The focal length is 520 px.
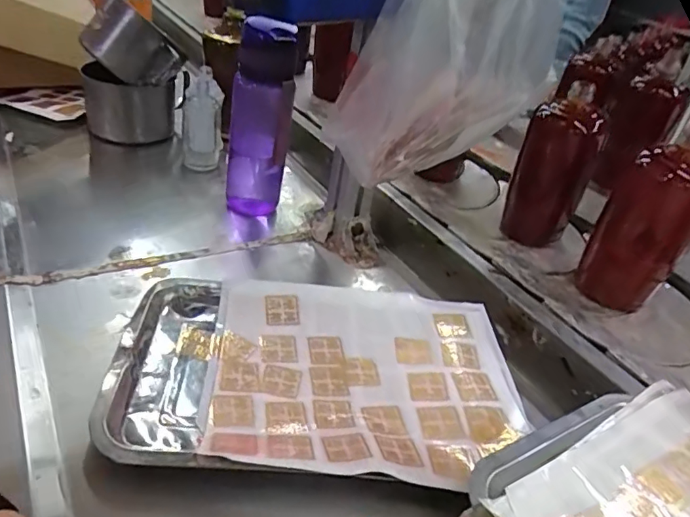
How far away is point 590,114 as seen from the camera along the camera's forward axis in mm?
582

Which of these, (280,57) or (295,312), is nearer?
(295,312)

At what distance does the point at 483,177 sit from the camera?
2.545ft

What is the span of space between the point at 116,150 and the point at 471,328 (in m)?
0.575

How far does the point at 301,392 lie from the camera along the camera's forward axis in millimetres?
435

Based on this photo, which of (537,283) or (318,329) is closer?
(318,329)

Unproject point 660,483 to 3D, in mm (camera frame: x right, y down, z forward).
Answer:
(212, 153, 365)

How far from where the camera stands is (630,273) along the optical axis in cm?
56.3

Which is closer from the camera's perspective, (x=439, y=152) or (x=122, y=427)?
(x=122, y=427)

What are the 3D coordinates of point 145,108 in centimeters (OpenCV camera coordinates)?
(-30.4, -22.8, 76.7)

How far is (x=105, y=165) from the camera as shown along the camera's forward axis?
0.792 metres

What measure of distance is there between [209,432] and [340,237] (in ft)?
1.019

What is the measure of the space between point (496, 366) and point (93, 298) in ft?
1.272

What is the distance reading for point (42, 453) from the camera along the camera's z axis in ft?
1.124

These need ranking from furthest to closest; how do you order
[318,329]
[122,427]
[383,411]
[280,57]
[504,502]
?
[280,57], [318,329], [383,411], [122,427], [504,502]

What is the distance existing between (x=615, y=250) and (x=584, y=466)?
280 millimetres

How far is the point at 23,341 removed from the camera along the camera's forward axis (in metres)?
0.423

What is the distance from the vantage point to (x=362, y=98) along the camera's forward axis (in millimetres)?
442

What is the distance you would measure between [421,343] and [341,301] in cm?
8.8

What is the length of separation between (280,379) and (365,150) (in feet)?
0.708

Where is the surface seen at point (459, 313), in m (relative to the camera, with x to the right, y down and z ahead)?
(0.117, 0.056, 0.540)

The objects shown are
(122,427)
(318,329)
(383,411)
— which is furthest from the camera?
(318,329)

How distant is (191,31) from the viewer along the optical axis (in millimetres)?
1311
